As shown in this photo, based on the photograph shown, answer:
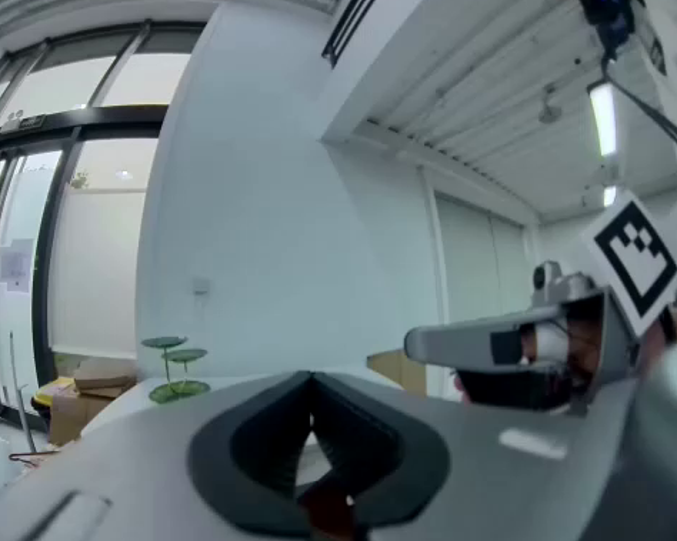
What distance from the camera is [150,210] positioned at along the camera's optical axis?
91.5 cm

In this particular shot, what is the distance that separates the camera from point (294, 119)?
1.459 metres

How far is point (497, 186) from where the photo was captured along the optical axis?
9.549ft

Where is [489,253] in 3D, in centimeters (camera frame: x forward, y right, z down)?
(303.2, 230.4, -24.9)

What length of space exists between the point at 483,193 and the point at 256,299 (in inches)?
129.69

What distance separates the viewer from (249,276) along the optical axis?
3.856 feet

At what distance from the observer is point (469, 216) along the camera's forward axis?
2.861 meters

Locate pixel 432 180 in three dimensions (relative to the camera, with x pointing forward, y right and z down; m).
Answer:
(2.237, 1.050, -0.979)

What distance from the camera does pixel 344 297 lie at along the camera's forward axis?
4.803 ft

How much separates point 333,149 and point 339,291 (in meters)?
1.123

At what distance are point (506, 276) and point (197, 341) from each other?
4.287m

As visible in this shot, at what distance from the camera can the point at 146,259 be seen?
884mm

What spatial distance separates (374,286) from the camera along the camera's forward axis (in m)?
1.603

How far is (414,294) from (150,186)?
2.064m

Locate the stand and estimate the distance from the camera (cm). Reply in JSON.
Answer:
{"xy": [176, 368], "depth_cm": 89.7}

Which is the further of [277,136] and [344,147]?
[344,147]

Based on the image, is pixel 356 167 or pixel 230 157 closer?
pixel 230 157
